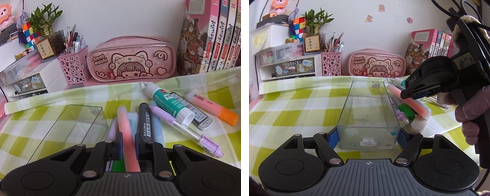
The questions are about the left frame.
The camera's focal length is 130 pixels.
In terms of distance to the camera, between the pink pencil case at 132,63 and the pencil lead case at 195,115 the larger belongs to the pink pencil case.
The distance between the lens and the orange highlighter at 214,108 is 18.9 centimetres.
Out of the point at 94,125 and the pale blue pen at 156,125, closest to the camera is the pale blue pen at 156,125.
Along the camera's viewing axis, the point at 175,15 is 28.9 centimetres out.
In the real scene, the pale blue pen at 156,125 and the black marker at 145,124 are separated by 1.7 centimetres, point to point.
Measured point to point, the orange highlighter at 214,108 and the point at 19,125 are 46.8 centimetres apart.
The estimated distance from the pink-orange highlighter at 126,132 to the pencil lead case at 195,115 is 13.3 centimetres.
The distance from the camera to the pink-orange highlighter at 126,132 comes out to 14.6 centimetres.
